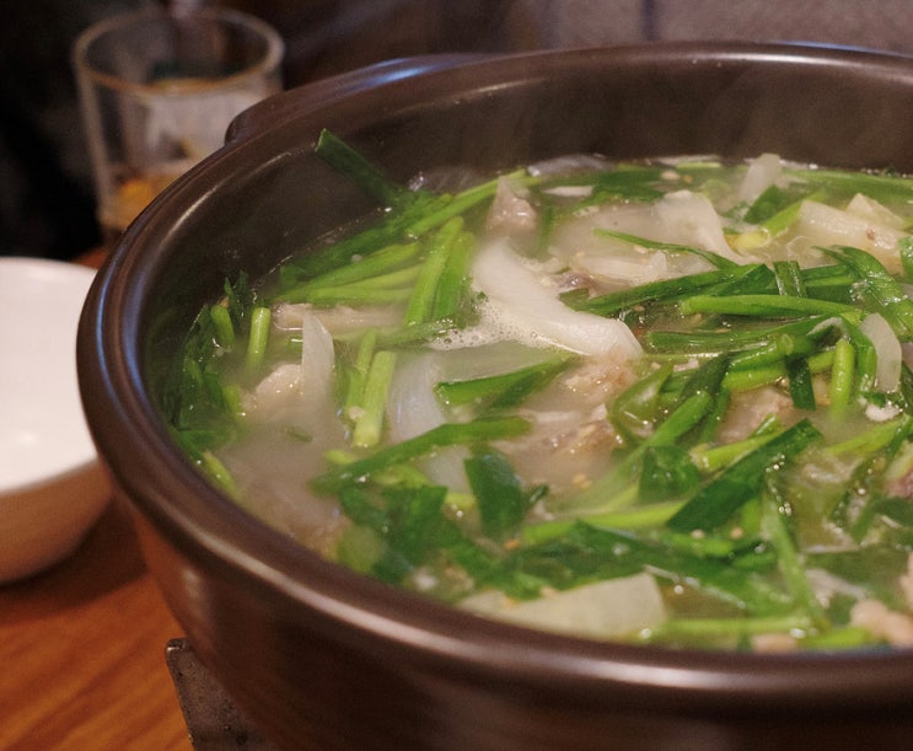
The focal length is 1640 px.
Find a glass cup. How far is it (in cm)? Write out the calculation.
Pixel: (165, 97)
Edge pixels: (94, 176), (241, 14)
Size in the image = sqrt((241 - 94)**2 + (176 - 14)**2) = 219 px
Physical size ~ 8.5 cm
Depth = focal length * physical size / size in the image = 1640 * 8.5 / 219 = 63.7 cm
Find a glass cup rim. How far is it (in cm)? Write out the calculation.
Pixel: (166, 15)
Edge pixels: (73, 52), (284, 44)
Size in the image = sqrt((284 - 73)**2 + (52 - 44)**2) = 211 px
Physical size ~ 8.4 cm
Depth = focal length * physical size / size in the image = 1640 * 8.4 / 211 = 65.3 cm
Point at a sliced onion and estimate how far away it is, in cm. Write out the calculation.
Pixel: (584, 609)
Edge pixels: (466, 609), (662, 606)
Size in the image = sqrt((662 - 466)**2 + (609 - 606)**2) = 196 px
Physical size ~ 4.1 cm
Depth = focal length * physical size / size in the image = 1640 * 4.1 / 196 = 34.3 cm
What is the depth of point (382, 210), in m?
0.455
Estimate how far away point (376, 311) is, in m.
0.429
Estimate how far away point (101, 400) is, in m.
0.338
